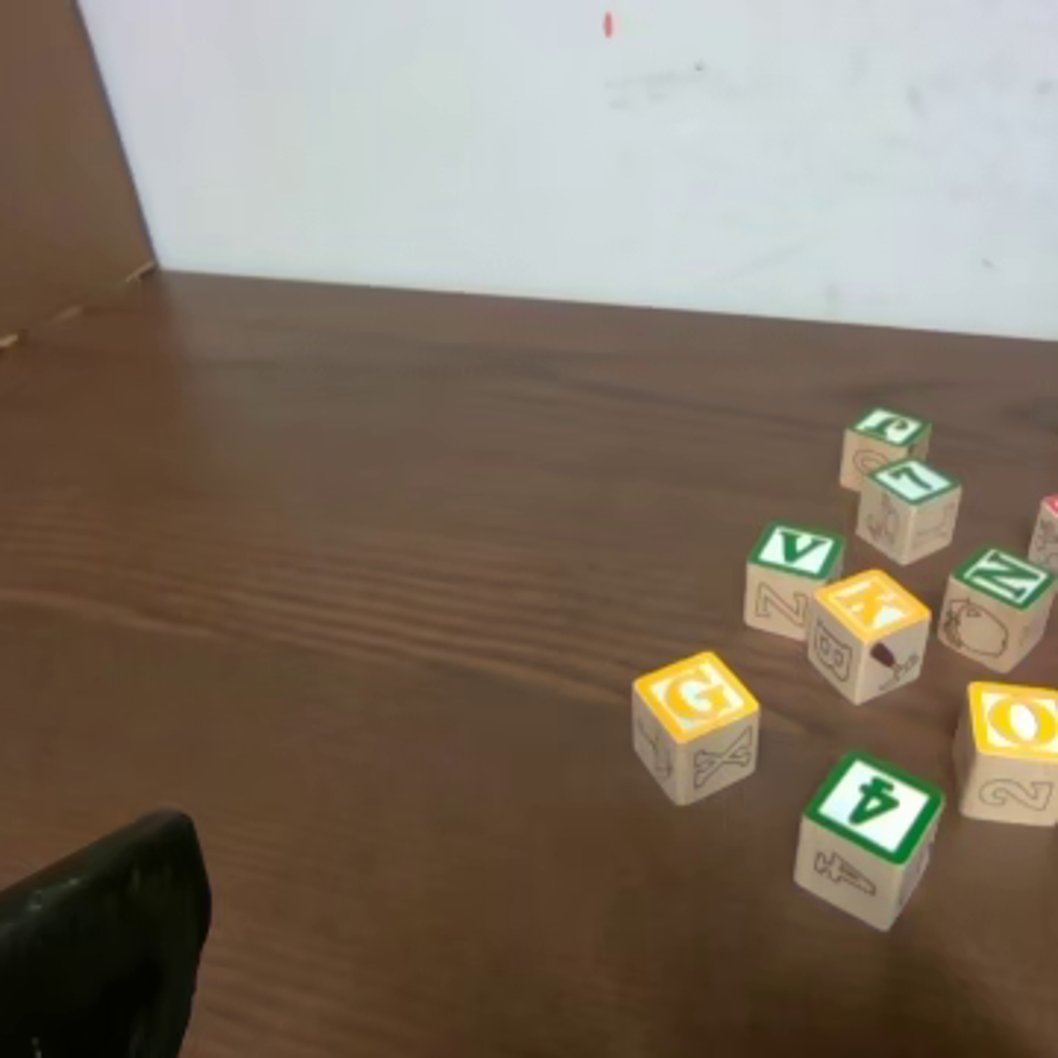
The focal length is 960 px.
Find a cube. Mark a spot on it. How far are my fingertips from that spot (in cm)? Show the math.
Where the fingertips would meet: pixel (649, 868), depth ≈ 9.5 cm
Cube: pixel (871, 821), depth ≈ 25.7 cm
Forward = object depth − fingertip depth = 25.7 − 9.5 = 16.2 cm
Right of the fingertips ≈ 5.8 cm
Down from the fingertips ≈ 4.5 cm
Distance = √(forward² + right² + down²) = √(16.2² + 5.8² + 4.5²) = 17.8 cm
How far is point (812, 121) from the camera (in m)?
0.55
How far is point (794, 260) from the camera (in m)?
0.59
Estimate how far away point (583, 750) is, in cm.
31.8
